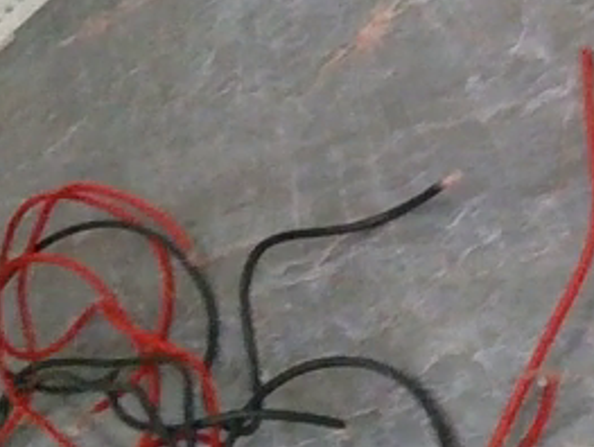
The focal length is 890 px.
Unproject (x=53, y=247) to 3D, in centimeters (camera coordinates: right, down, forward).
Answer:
(-10.3, 1.1, 40.9)

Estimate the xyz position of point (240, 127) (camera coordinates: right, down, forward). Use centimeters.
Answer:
(-2.0, -3.7, 35.3)

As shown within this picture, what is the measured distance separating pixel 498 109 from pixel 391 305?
0.072m

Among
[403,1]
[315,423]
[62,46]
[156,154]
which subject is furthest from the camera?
[62,46]

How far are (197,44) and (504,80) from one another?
0.151 meters

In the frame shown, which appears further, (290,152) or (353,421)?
(290,152)

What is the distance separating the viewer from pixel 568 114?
26.1 cm

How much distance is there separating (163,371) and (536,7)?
19.0 cm

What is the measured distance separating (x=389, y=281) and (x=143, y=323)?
4.53 inches

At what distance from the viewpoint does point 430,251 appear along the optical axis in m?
0.281

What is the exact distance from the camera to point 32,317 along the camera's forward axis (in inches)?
16.02

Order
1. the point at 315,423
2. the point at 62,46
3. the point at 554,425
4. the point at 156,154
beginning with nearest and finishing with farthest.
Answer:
the point at 554,425, the point at 315,423, the point at 156,154, the point at 62,46

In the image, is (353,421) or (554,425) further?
(353,421)

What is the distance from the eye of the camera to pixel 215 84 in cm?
36.9

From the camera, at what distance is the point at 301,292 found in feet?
1.023

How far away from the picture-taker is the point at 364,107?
0.315 meters

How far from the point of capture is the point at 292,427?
11.79 inches

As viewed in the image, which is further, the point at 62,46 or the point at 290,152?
the point at 62,46

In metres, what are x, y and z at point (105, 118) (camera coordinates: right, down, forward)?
(-0.081, -0.045, 0.410)

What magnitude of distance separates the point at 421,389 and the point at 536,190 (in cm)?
7.1

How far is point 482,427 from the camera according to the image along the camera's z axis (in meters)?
0.253

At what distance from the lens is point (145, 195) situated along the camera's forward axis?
1.243ft

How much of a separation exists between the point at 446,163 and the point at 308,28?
90 mm
